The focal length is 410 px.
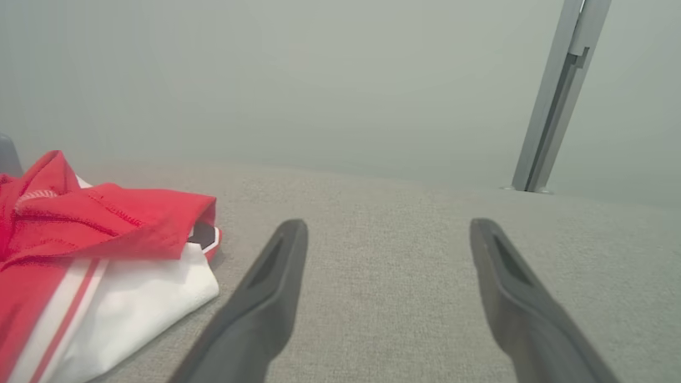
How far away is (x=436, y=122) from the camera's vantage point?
0.686 m

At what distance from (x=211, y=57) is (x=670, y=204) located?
2.830 ft

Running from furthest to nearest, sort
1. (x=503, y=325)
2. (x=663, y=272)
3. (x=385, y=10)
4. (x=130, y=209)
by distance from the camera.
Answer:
1. (x=385, y=10)
2. (x=663, y=272)
3. (x=130, y=209)
4. (x=503, y=325)

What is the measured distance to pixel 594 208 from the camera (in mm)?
411

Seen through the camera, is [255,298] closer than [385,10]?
Yes

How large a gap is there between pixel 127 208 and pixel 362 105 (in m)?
0.480

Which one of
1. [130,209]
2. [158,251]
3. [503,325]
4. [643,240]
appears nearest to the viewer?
[503,325]

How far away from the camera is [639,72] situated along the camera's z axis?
615 mm

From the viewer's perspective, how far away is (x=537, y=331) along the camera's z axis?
0.219 feet

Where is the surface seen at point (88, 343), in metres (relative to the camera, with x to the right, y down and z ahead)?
(-0.120, 0.073, 0.209)

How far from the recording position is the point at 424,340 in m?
0.237

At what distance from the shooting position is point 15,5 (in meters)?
0.673

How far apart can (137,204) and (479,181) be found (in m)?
0.595

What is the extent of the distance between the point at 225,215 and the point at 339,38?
0.400m

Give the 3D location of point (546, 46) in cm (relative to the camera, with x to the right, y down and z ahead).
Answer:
(32.6, -23.2, 61.7)

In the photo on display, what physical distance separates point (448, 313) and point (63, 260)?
215 millimetres

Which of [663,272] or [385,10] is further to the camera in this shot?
[385,10]

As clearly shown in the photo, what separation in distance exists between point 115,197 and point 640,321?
0.354 m

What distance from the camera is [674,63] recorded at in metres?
0.599

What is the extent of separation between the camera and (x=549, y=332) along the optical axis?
66mm

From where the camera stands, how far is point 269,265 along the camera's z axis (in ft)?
0.298

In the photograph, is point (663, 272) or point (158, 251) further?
point (663, 272)

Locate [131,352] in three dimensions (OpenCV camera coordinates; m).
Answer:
(-0.107, 0.084, 0.223)
